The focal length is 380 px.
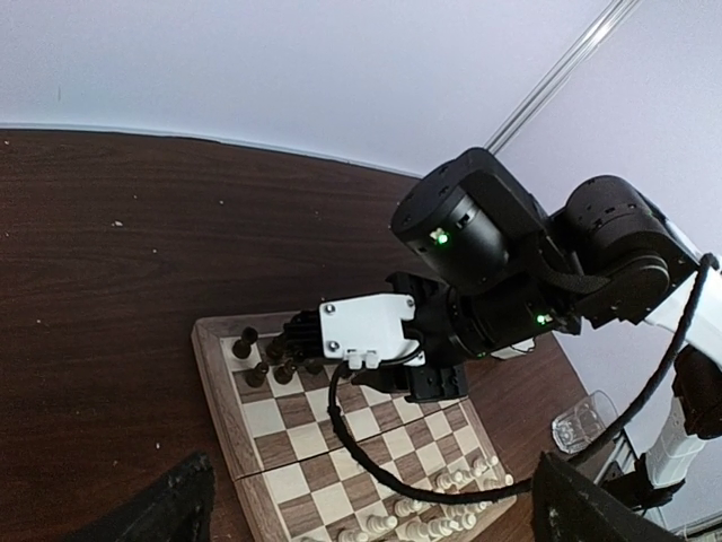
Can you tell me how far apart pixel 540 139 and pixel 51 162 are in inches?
36.82

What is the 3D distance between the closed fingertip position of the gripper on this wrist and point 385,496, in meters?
0.253

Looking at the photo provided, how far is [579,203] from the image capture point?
0.210m

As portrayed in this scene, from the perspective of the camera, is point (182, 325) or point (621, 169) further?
point (621, 169)

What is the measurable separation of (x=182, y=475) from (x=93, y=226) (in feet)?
1.199

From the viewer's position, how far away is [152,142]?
1.444ft

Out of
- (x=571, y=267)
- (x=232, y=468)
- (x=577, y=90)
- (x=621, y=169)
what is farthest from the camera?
(x=577, y=90)

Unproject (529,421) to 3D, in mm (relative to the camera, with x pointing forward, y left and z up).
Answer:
(516, -241, -212)

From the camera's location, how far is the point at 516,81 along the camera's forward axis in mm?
723

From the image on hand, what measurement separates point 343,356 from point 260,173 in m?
0.384

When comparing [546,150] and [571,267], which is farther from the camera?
[546,150]

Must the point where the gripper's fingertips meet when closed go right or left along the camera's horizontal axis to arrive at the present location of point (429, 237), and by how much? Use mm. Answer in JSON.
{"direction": "right", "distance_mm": 29}

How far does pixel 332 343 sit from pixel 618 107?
0.808 metres

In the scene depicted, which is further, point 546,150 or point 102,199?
point 546,150

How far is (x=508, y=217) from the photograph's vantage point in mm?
189

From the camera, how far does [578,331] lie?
22.4 centimetres

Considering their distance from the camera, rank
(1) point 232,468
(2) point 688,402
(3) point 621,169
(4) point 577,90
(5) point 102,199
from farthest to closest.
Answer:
(4) point 577,90
(3) point 621,169
(5) point 102,199
(2) point 688,402
(1) point 232,468

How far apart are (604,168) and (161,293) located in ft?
2.719

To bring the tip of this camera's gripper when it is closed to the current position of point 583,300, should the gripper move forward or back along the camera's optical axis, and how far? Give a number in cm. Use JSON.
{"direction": "forward", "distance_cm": 9.5}

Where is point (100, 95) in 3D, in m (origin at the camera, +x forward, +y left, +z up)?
(0.384, 0.368, 0.254)

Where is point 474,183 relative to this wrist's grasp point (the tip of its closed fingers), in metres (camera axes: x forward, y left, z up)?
(0.088, -0.051, 0.102)

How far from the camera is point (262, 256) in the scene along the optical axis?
0.434 metres

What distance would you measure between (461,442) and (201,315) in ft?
1.010

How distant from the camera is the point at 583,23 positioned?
0.626m

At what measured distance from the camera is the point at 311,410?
0.322m

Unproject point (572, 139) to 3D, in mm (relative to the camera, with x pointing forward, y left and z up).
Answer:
(737, -456, 322)

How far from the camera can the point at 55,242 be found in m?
0.289
